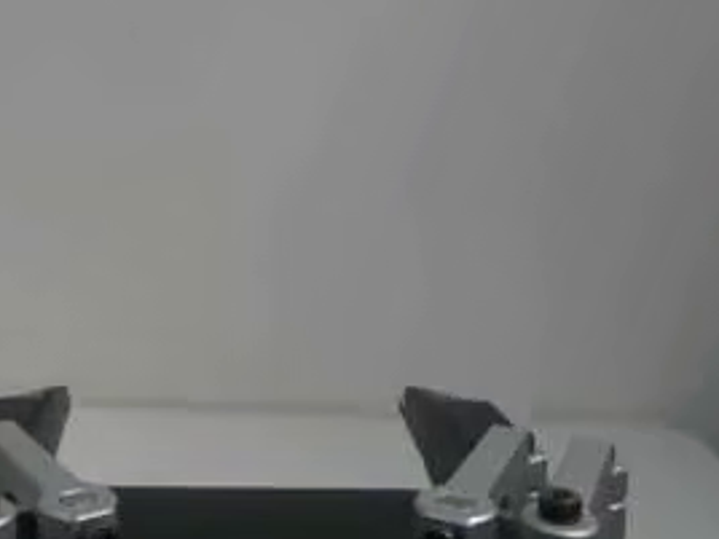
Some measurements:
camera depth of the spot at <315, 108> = 0.57 metres
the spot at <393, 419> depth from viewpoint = 0.62 metres
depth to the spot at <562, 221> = 0.61 metres
